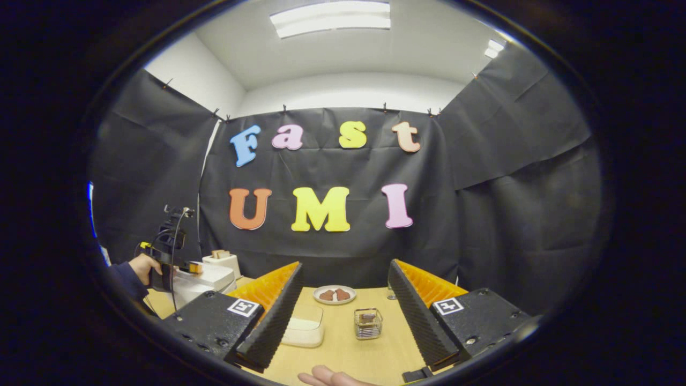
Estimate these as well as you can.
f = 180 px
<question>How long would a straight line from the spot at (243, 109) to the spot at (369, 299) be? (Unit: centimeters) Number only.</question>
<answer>269.7</answer>
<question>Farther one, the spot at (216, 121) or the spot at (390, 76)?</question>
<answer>spot at (390, 76)</answer>
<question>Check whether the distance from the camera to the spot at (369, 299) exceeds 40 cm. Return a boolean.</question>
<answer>true</answer>
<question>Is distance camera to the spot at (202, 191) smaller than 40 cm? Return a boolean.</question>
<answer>false</answer>
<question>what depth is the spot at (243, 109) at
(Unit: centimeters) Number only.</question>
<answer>181.1</answer>
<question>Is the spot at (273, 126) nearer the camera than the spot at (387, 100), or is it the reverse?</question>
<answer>spot at (273, 126)</answer>
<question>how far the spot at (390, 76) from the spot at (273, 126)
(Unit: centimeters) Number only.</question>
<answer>177.9</answer>
